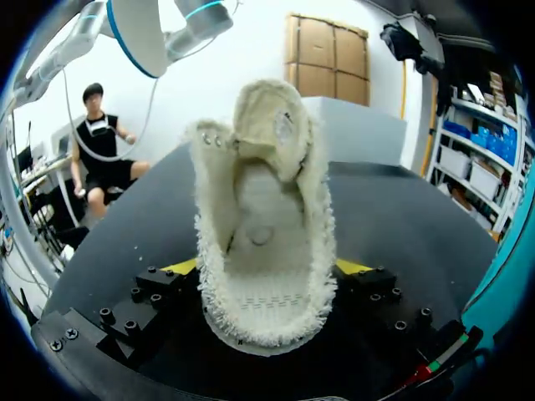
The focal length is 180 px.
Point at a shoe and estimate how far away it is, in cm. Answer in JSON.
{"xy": [262, 251], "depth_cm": 12.4}
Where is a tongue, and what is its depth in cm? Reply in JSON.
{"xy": [268, 126], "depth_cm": 14.5}
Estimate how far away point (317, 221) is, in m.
0.101
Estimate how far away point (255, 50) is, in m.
1.119
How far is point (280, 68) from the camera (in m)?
1.226
